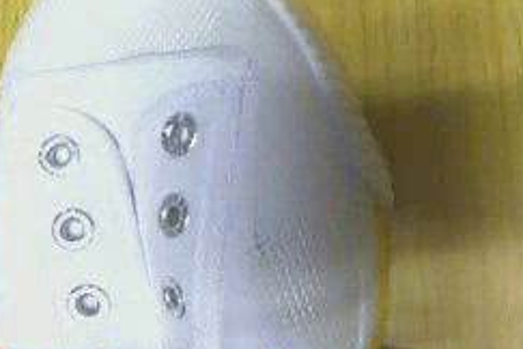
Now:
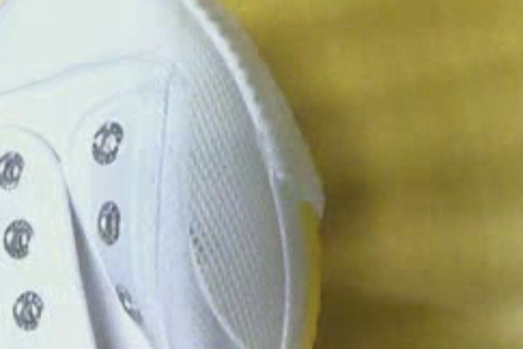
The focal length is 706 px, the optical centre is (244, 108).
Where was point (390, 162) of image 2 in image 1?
hidden
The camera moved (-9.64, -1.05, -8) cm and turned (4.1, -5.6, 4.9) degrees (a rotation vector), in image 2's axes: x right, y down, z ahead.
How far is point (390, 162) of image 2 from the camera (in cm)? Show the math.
Match in image 1: hidden, so can't triangulate
Depth by eye: about 28.6 cm
